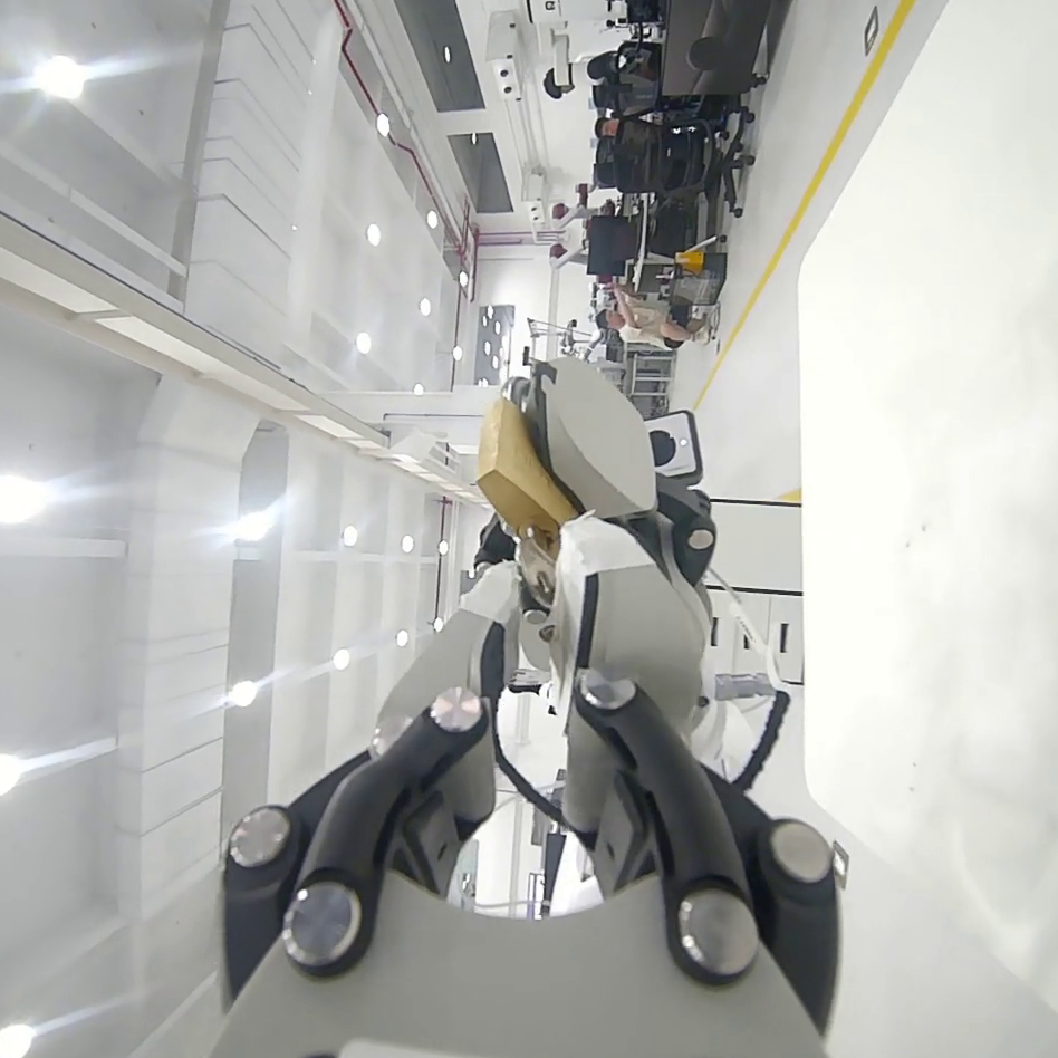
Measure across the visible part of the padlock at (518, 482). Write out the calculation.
Actual size ≈ 1.8 cm
Edges: (490, 501), (544, 467)
Size in pixels = √((544 − 490)² + (501 − 467)²) = 64 px
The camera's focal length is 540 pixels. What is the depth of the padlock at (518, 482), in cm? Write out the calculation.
Distance from the camera = focal length × actual size ÷ size in pixels = 540 × 1.8 ÷ 64 = 15.2 cm
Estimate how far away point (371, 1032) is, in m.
0.05
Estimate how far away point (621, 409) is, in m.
0.17
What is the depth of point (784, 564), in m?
1.67
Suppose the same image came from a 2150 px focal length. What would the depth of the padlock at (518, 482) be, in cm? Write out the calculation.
Distance from the camera = focal length × actual size ÷ size in pixels = 2150 × 1.8 ÷ 64 = 60.5 cm
